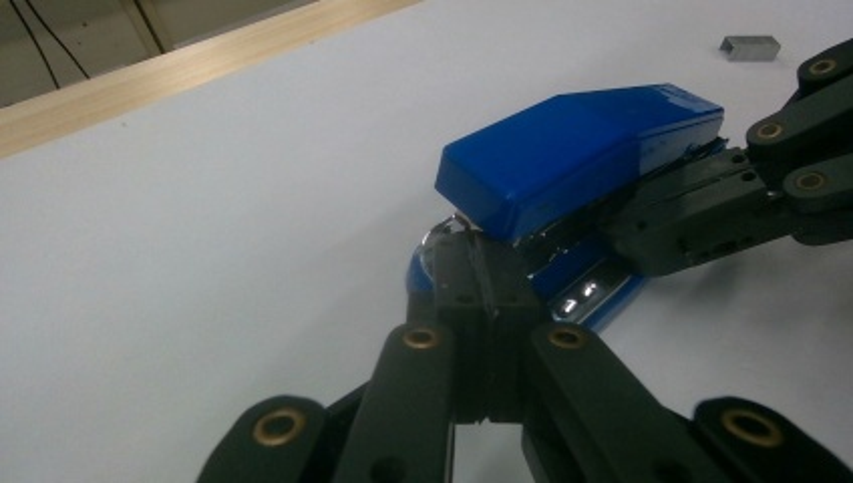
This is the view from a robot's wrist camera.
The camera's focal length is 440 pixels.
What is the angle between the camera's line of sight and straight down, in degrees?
about 39°

